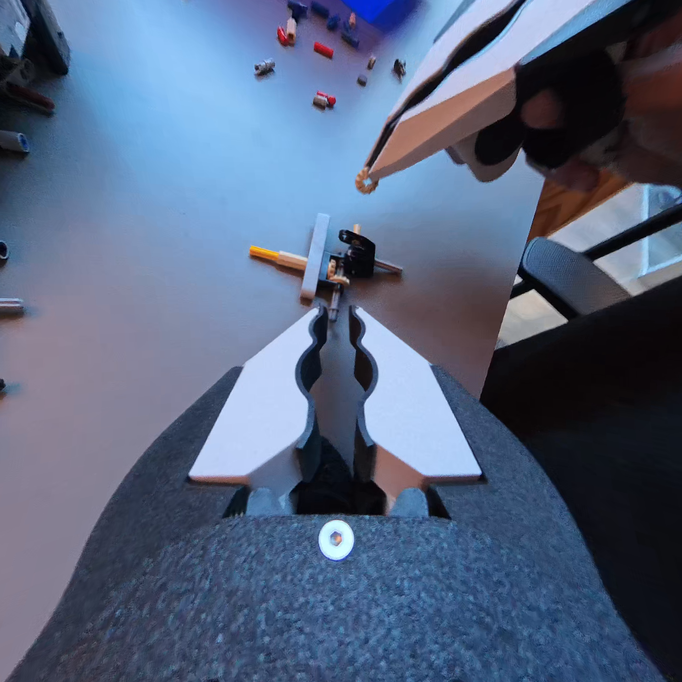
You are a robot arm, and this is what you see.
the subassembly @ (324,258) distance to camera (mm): 169
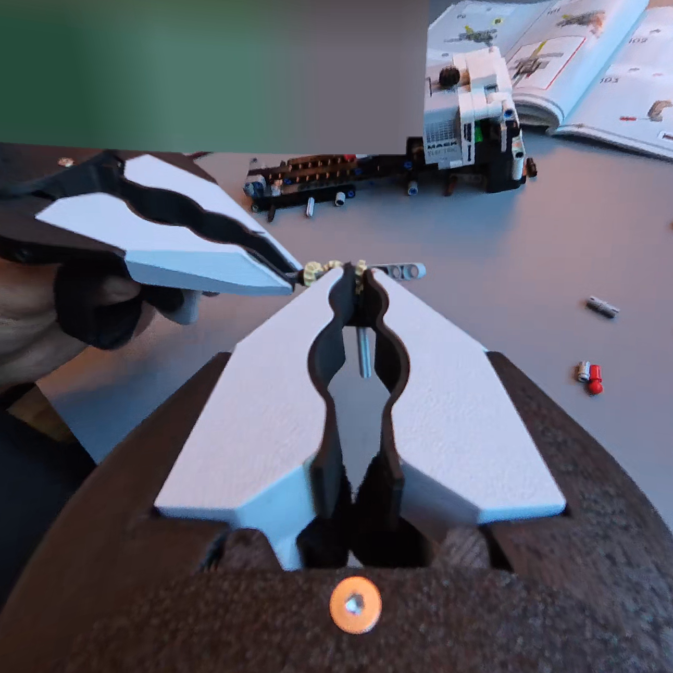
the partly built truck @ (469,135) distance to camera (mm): 252
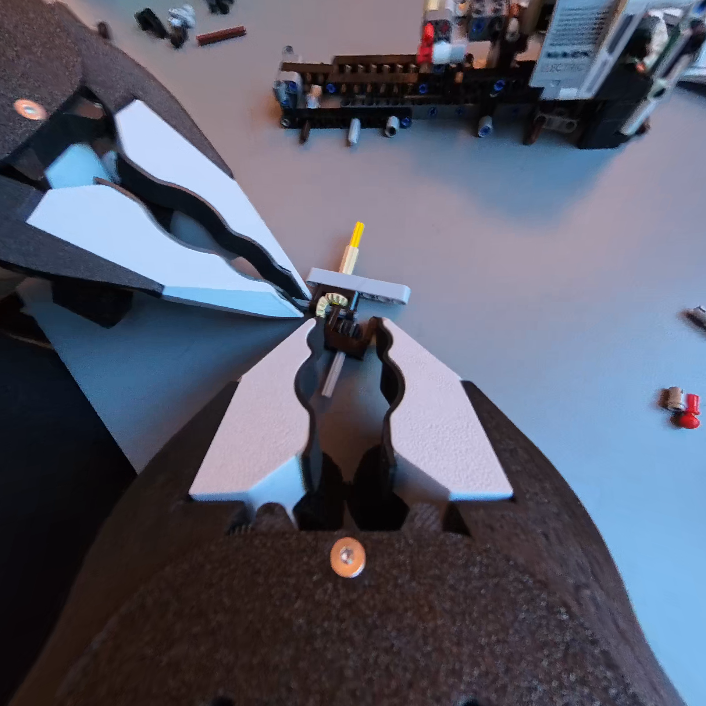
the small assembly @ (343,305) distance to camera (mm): 155
